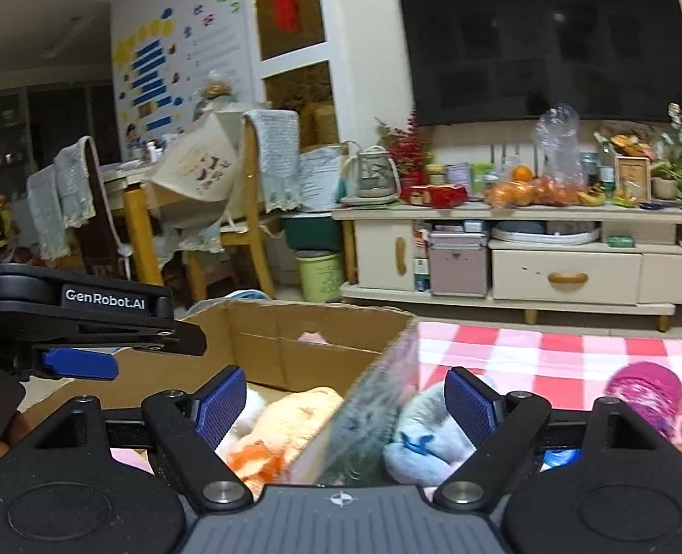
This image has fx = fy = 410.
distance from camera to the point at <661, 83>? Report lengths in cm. 98.5
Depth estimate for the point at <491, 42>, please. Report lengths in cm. 128.6
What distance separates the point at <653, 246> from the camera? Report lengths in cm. 102.5
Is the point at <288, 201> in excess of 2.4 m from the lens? no
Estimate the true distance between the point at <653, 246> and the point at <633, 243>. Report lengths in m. 0.072
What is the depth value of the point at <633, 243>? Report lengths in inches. 42.0
